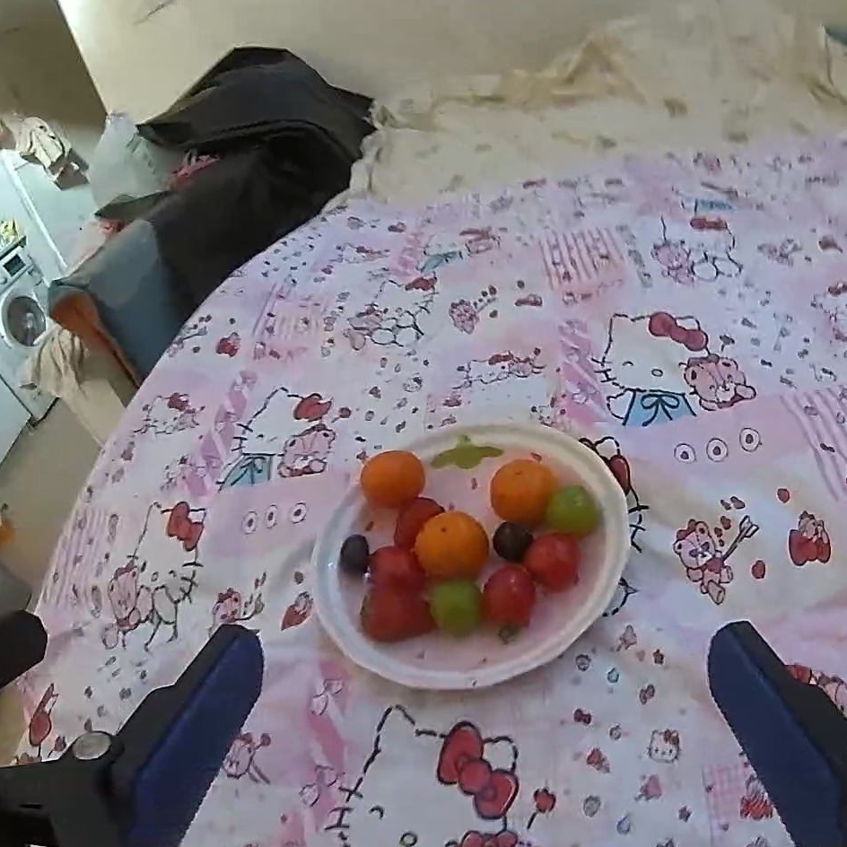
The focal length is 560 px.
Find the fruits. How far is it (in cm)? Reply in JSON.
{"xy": [454, 545], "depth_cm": 32.4}
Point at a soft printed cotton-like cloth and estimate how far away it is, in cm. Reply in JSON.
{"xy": [777, 504], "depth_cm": 29.1}
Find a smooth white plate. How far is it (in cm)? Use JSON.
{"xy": [580, 621], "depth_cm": 28.1}
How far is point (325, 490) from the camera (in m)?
0.399
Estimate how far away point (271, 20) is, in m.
1.076
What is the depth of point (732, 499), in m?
0.304
